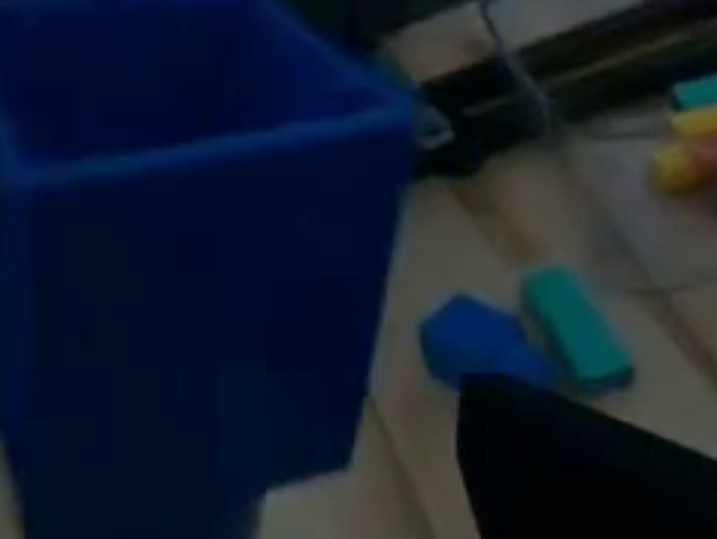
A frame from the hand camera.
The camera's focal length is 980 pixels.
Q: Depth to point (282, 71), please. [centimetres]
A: Around 8.8 centimetres
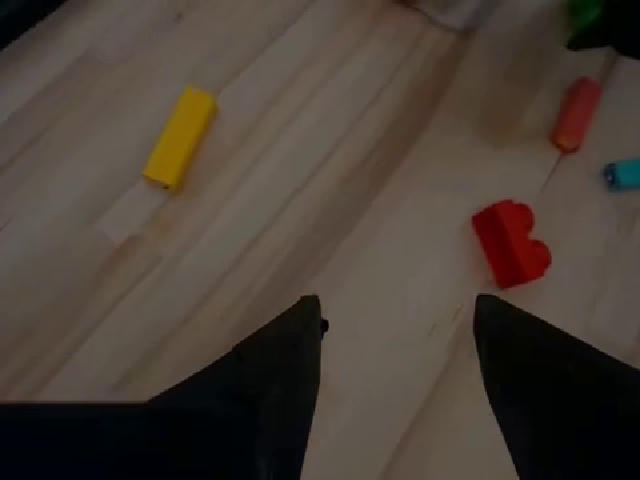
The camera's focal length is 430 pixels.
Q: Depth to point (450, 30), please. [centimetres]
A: Around 38.8 centimetres
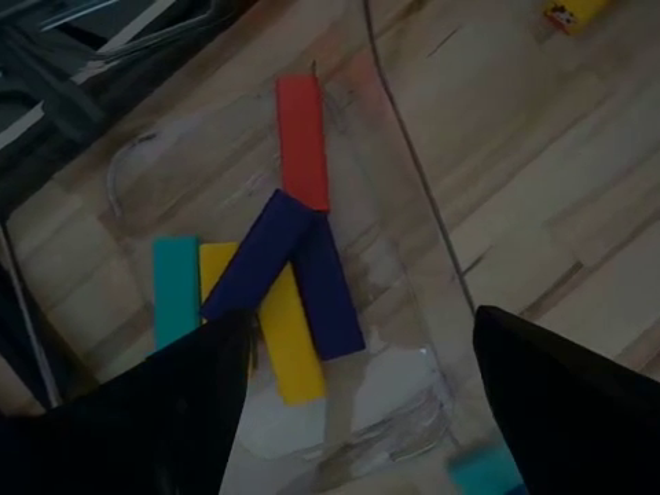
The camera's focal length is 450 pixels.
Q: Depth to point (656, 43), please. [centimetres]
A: Around 25.7 centimetres
